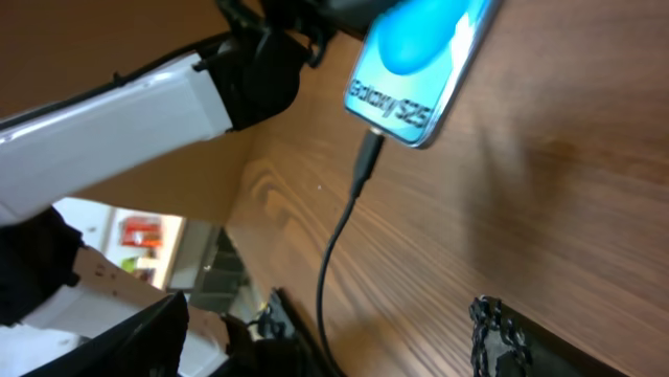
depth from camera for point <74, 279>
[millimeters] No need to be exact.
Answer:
286 millimeters.
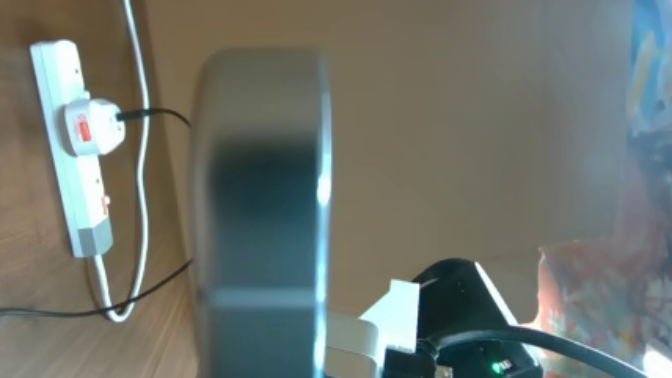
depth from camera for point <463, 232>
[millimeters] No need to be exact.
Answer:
929 millimeters.
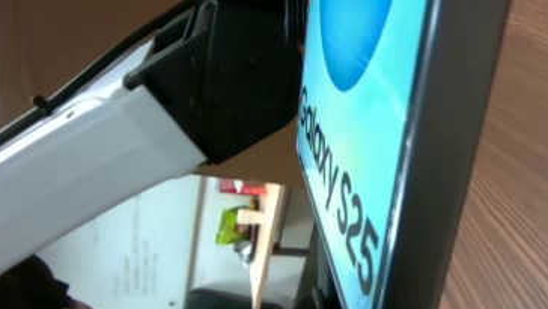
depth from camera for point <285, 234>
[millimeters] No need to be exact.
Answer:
2528 millimeters.
